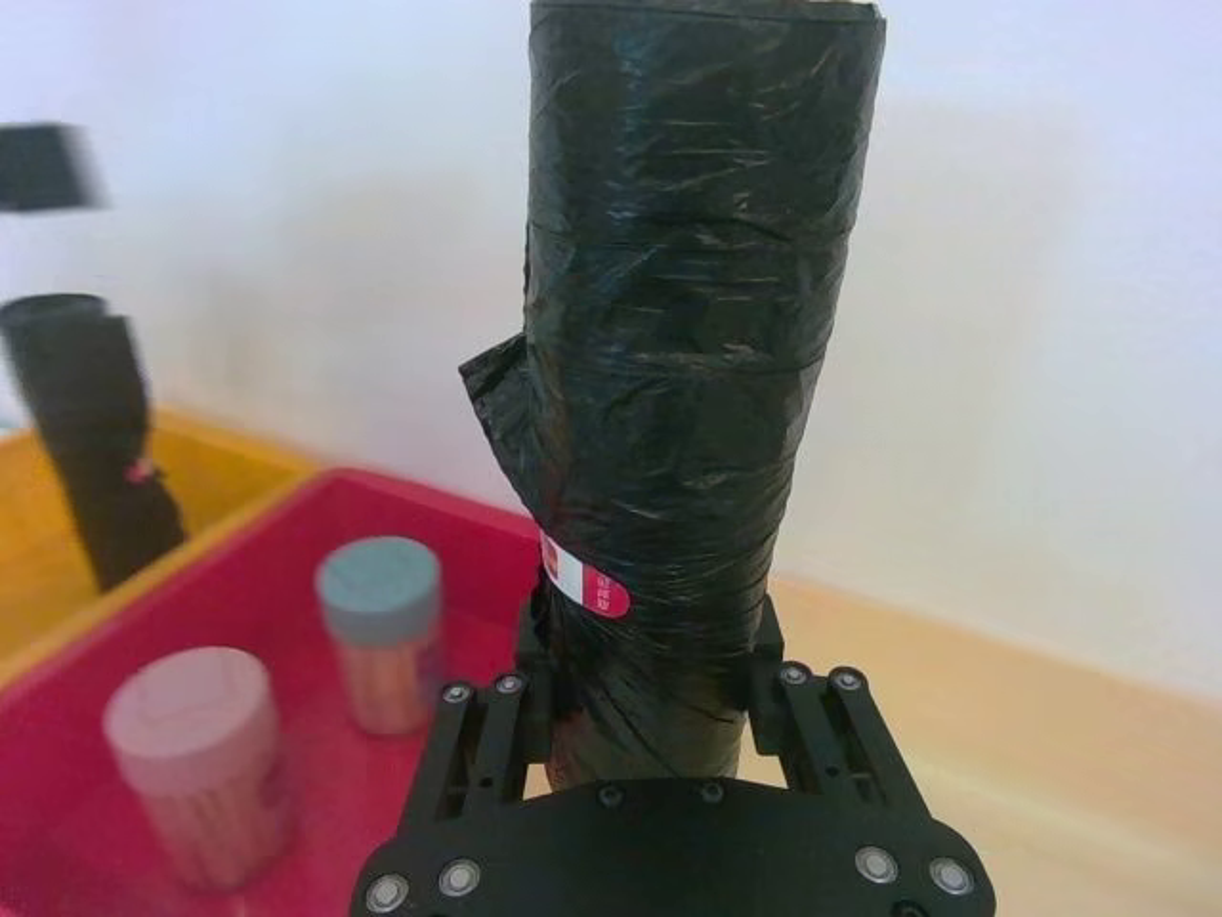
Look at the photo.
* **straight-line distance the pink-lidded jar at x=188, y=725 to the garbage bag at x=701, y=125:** 26 centimetres
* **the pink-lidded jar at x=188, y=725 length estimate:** 9 centimetres
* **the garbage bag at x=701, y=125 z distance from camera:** 9 centimetres
